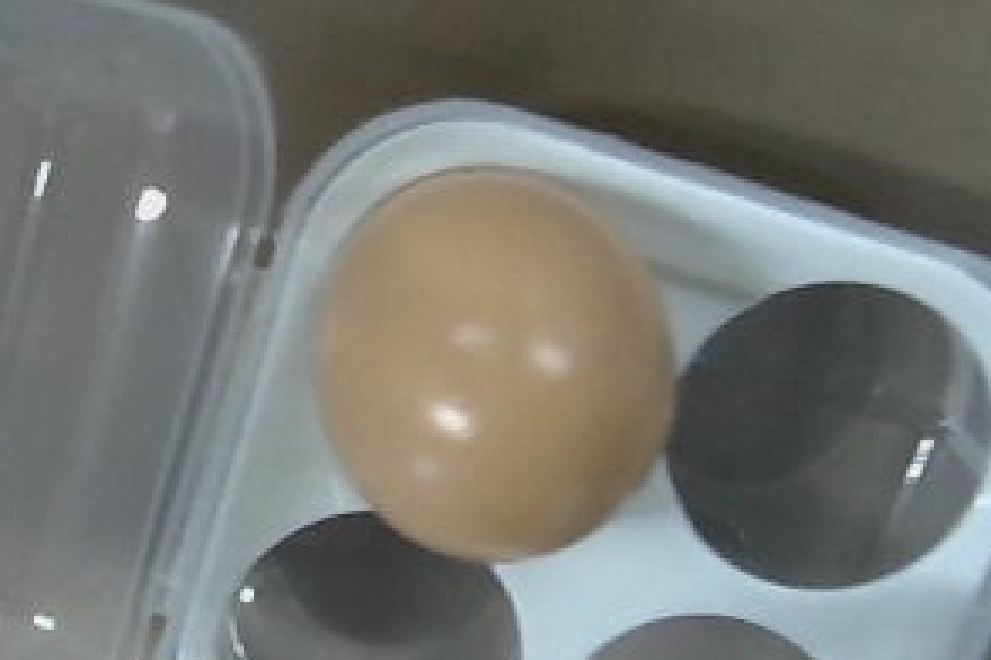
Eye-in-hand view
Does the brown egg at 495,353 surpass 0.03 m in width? yep
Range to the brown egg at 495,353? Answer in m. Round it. 0.16 m from the camera.
